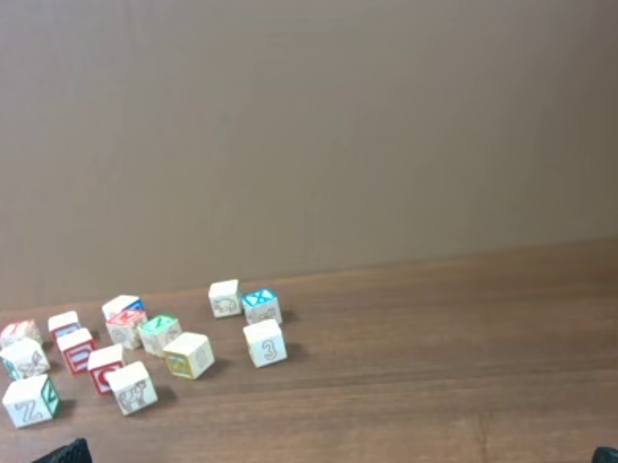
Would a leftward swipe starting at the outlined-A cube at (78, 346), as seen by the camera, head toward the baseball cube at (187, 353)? No.
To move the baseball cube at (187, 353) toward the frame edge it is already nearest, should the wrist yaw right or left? Right.
